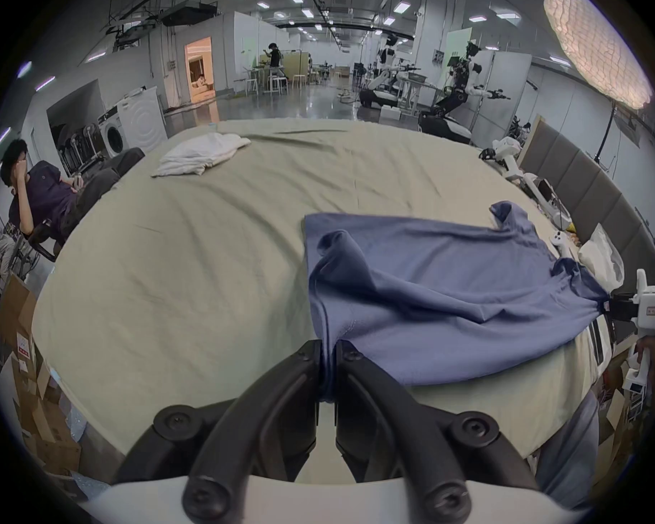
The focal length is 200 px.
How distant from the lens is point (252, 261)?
0.905ft

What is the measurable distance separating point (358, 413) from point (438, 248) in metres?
0.29

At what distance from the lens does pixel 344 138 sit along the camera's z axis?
22.80 inches

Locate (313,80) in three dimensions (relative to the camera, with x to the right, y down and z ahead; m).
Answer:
(-0.448, -5.330, 4.395)

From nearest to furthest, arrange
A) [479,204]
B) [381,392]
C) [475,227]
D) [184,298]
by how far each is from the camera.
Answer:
[381,392] → [184,298] → [475,227] → [479,204]

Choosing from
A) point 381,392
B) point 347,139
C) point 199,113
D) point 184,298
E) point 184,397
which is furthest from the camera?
point 199,113

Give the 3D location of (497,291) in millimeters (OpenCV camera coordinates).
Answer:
(267, 48, 244)

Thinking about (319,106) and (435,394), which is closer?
(435,394)

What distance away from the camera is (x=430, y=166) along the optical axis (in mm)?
511

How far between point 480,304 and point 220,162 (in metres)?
0.64

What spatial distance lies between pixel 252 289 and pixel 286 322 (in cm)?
6.5

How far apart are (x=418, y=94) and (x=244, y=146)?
401.9cm

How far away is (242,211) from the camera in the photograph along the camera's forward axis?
0.34 metres

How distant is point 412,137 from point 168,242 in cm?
87.9

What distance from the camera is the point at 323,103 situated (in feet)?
10.01

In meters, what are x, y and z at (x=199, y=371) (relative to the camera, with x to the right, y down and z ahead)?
(-0.147, 0.127, 0.183)

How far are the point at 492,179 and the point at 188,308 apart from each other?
0.94m

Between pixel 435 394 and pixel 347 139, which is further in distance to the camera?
pixel 347 139

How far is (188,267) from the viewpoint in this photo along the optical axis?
0.26 metres

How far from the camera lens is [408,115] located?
2800mm

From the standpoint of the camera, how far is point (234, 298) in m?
0.24

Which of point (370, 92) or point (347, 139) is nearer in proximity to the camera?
point (347, 139)

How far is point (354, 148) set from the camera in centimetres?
53.0
